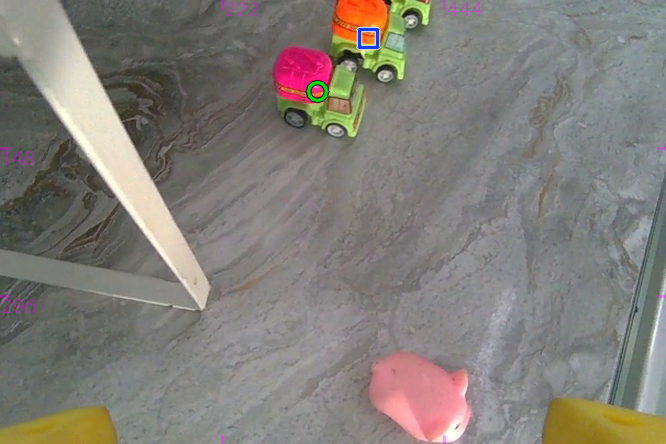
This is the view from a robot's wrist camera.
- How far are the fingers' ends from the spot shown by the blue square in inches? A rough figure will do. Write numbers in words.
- nine inches
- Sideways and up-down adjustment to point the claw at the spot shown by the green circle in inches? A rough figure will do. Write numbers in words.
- zero inches to the left, then two inches up
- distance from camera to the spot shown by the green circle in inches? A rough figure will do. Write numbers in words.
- nine inches
